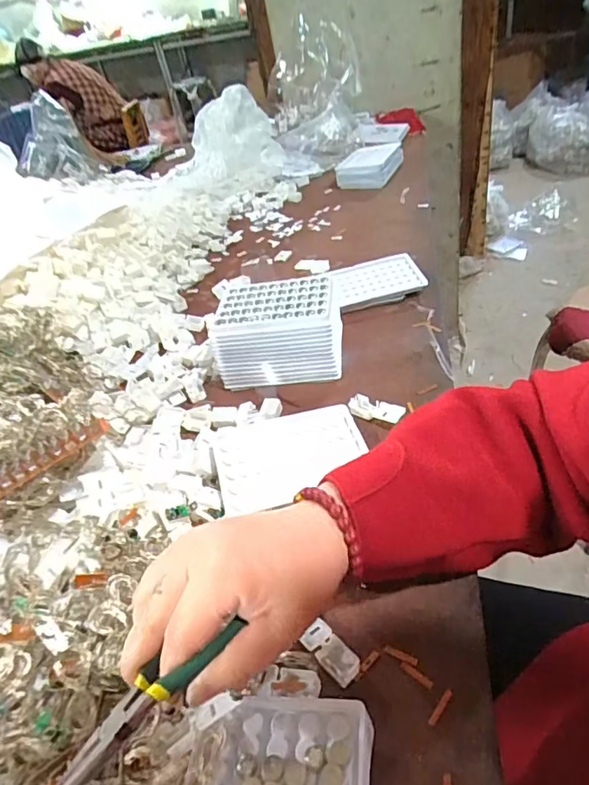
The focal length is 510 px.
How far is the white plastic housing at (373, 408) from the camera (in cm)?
48.1
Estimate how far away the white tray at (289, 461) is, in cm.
44.9
